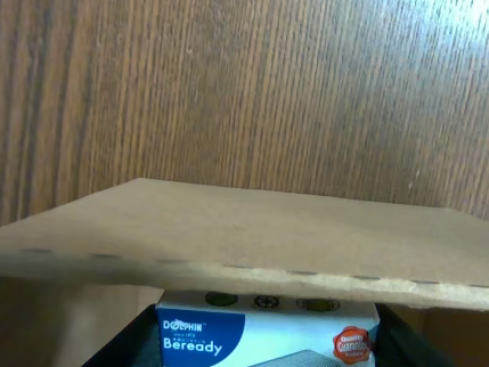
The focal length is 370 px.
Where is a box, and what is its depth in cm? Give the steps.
Pixel: (263, 344)
Opposite edges: (162, 342), (371, 347)
Span in the image = sqrt((371 - 162)^2 + (347 - 342)^2) = 209 px
Physical span: about 4.6 cm
Distance from the camera = focal length * physical span / span in the image = 370 * 4.6 / 209 = 8.1 cm
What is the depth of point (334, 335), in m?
0.08
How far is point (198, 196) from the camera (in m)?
0.12
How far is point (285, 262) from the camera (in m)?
0.06
